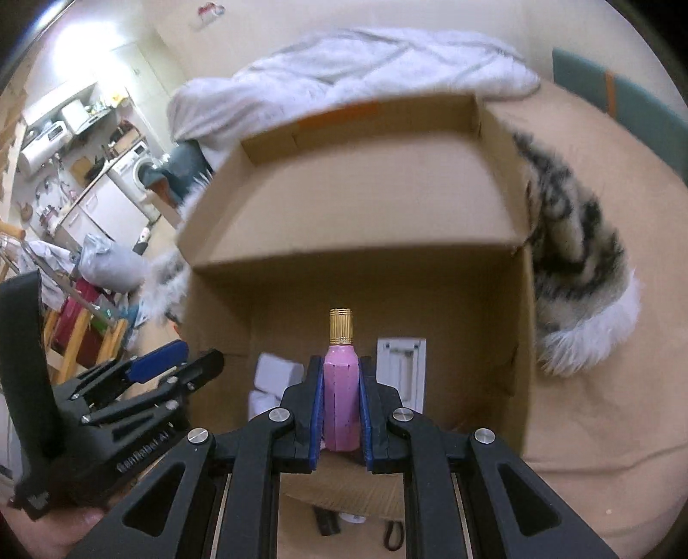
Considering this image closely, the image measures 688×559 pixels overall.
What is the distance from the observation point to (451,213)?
0.160m

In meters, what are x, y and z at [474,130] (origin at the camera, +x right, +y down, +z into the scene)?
(0.137, -0.174, 0.210)

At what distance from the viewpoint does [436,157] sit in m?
0.202

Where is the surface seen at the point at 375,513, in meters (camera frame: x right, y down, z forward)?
(0.022, 0.144, 0.132)

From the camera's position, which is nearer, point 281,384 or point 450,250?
point 450,250

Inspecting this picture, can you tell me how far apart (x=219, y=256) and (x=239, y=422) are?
19.2 centimetres

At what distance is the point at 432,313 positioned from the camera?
0.788 ft

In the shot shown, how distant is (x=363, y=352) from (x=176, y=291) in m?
0.261

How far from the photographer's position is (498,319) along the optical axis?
0.203 m

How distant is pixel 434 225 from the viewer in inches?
6.27

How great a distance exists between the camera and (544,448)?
0.168 m

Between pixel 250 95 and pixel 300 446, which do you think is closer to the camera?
pixel 300 446

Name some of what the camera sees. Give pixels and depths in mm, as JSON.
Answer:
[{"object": "gold cap", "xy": [341, 327], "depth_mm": 117}, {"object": "box", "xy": [356, 206], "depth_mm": 191}]

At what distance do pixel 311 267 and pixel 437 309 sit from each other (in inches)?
4.89

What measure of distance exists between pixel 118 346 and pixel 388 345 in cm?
148.7

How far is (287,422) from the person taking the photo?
0.248ft

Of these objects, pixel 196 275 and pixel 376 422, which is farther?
pixel 196 275

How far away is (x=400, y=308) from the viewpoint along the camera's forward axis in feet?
0.827
